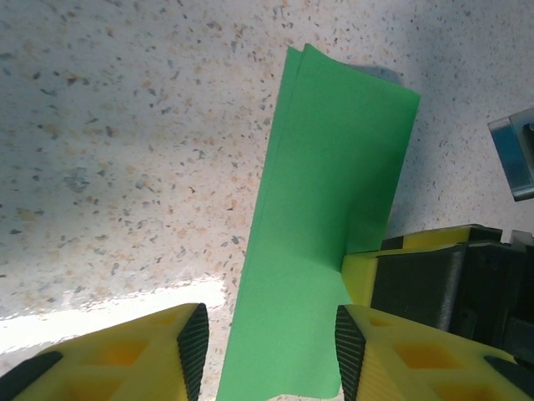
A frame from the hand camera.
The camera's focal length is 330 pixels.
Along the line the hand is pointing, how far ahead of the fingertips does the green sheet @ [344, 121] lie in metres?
0.116
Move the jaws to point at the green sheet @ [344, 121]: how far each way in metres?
0.040 right, then 0.029 up
